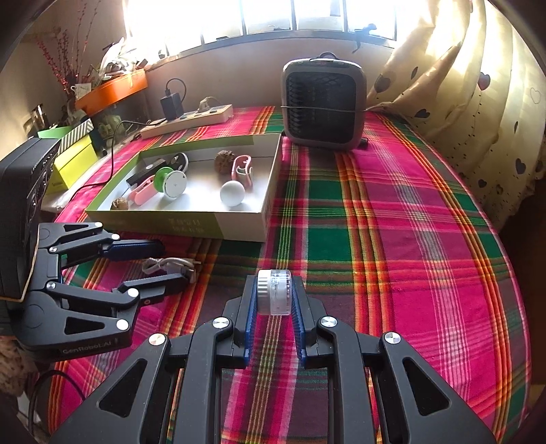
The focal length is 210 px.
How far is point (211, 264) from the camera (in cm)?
16.9
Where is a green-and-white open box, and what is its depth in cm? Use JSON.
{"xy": [238, 225], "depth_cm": 16.6}
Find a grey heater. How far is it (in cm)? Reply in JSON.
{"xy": [324, 102], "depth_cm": 22.8}
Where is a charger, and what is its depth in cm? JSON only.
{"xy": [171, 107], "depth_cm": 41.3}
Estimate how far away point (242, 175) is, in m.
0.23
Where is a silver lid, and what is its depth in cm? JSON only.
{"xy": [273, 290], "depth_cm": 10.6}
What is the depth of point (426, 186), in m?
0.21
